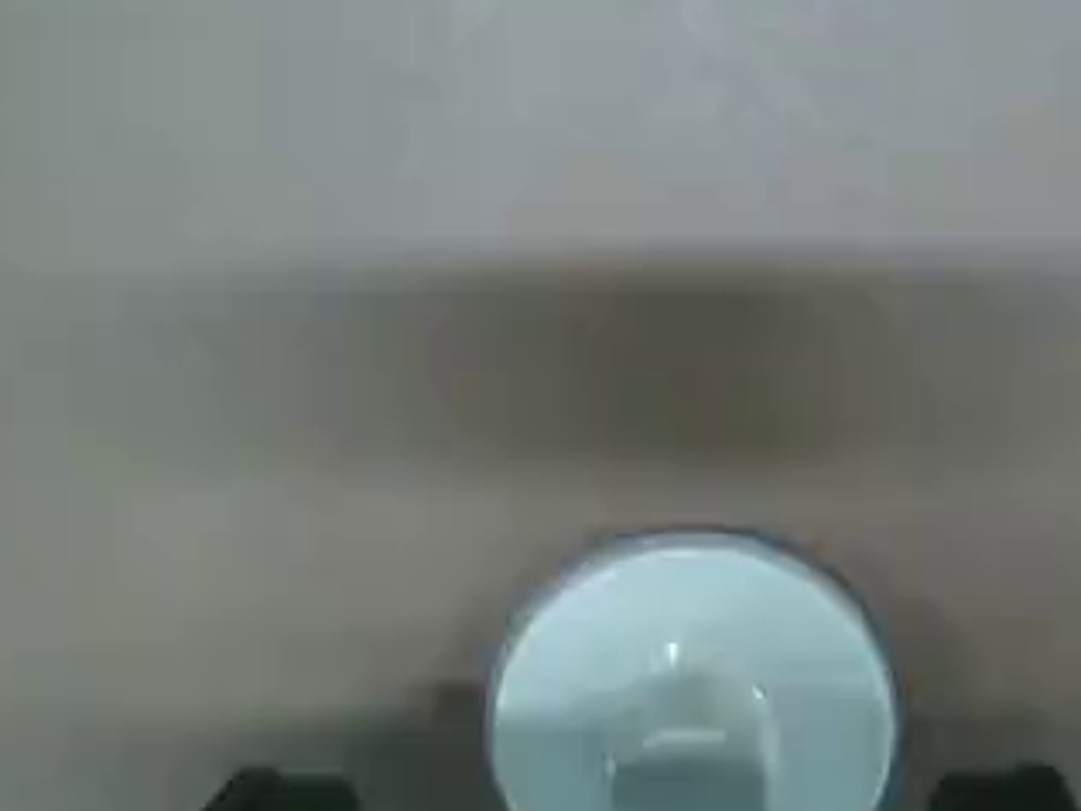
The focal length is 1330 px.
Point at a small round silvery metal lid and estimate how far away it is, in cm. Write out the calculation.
Position in the image: (685, 723)
Edges: (487, 725), (897, 725)
Size in pixels = 897 − 487 = 410 px
Actual size ≈ 6.0 cm
Distance from the camera = focal length × actual size ÷ size in pixels = 1330 × 6.0 ÷ 410 = 19.5 cm
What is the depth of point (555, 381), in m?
0.19
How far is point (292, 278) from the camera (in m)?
0.19
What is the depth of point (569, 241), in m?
0.19
